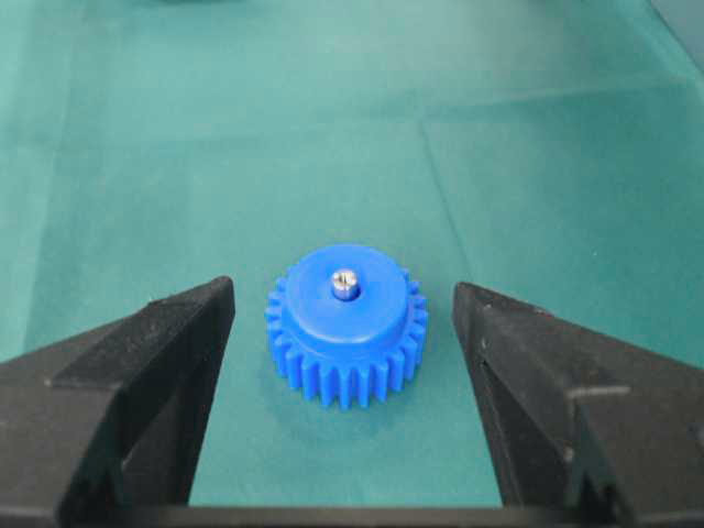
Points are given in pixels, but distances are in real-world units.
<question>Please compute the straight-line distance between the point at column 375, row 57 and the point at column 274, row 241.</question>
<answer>18.9 cm</answer>
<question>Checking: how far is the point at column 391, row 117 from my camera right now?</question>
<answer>48.3 cm</answer>
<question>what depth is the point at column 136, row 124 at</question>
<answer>47.7 cm</answer>
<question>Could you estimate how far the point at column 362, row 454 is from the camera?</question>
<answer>33.2 cm</answer>
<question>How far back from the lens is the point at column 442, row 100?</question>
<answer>49.4 cm</answer>
